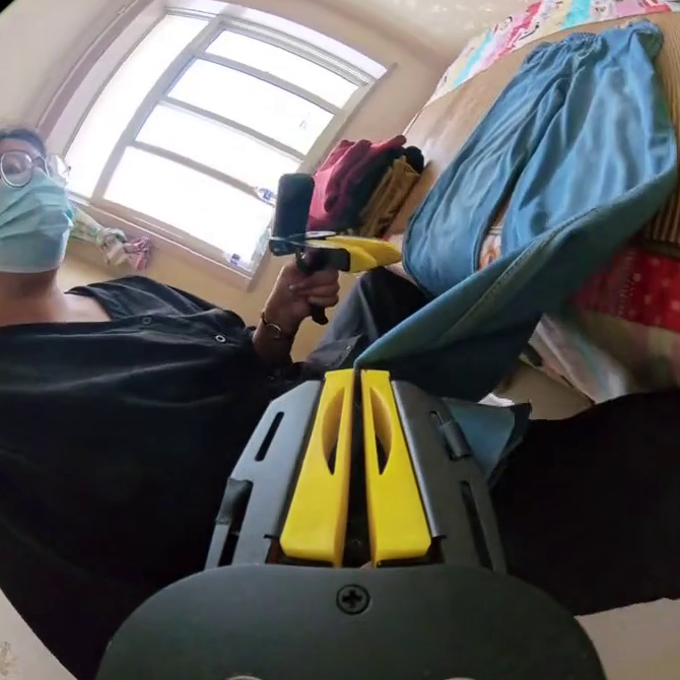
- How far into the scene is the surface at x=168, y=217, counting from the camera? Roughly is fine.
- Roughly 170 centimetres from the viewpoint.
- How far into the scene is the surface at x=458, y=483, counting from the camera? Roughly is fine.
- Roughly 7 centimetres from the viewpoint.
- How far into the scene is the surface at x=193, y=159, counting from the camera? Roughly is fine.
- Roughly 163 centimetres from the viewpoint.
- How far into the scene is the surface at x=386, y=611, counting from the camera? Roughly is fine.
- Roughly 3 centimetres from the viewpoint.
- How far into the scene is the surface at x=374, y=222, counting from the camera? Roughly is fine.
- Roughly 76 centimetres from the viewpoint.
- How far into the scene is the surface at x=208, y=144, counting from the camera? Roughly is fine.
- Roughly 163 centimetres from the viewpoint.
